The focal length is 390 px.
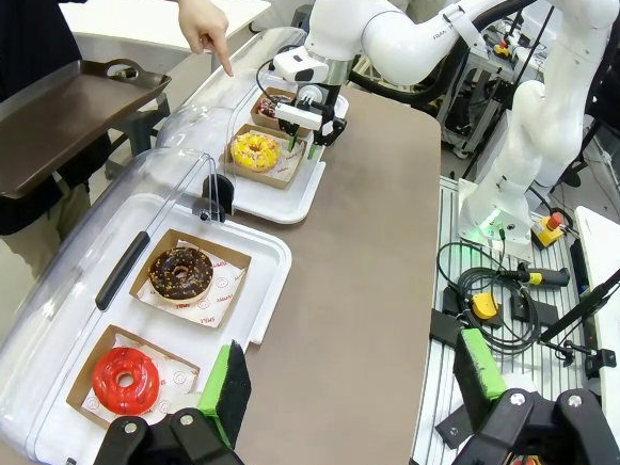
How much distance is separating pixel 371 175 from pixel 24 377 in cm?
70.7

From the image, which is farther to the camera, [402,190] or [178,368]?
[402,190]

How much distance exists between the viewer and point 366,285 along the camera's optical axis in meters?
0.626

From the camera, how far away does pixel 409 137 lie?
3.005ft

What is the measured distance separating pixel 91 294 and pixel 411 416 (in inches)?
17.46

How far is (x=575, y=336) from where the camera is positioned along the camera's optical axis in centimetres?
79.6

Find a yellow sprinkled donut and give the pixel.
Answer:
[258, 149]

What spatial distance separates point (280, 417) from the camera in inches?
18.53

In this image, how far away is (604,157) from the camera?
9.420ft

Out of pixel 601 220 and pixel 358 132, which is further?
pixel 601 220

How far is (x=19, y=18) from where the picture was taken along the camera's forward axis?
0.429m

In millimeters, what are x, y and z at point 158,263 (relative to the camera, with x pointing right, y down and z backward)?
(-225, 47, -544)

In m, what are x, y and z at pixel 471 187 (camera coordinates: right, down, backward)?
(0.469, -0.132, -1.057)

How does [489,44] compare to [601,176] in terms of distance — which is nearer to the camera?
[489,44]

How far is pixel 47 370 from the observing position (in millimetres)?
276

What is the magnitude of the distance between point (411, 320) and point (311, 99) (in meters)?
0.386

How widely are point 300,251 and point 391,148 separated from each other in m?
0.377

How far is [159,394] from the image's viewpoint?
443 millimetres
